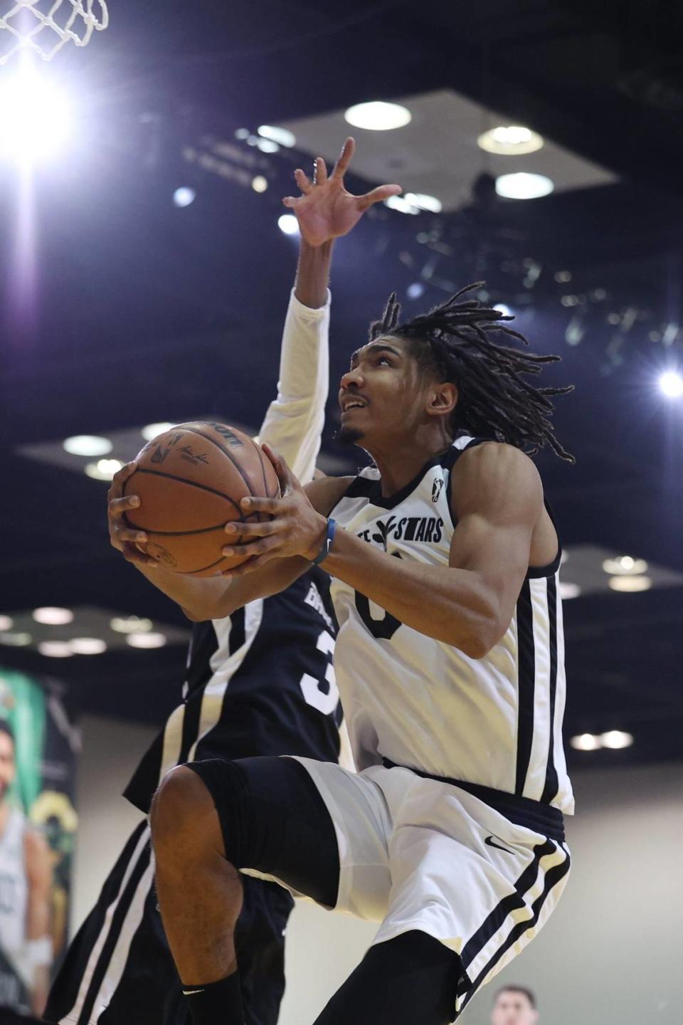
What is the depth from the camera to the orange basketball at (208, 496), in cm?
298.4
